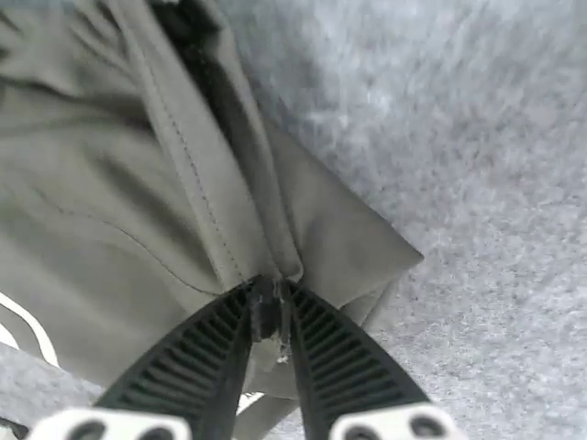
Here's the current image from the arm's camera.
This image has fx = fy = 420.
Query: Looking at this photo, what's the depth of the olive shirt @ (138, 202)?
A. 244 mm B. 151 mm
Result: B
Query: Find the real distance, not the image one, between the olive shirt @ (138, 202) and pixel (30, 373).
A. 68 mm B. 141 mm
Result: B
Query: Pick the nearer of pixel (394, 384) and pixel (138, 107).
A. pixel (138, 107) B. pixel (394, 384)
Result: B
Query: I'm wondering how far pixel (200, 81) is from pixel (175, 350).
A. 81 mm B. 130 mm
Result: A
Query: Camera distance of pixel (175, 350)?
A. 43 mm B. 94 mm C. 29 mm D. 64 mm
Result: B
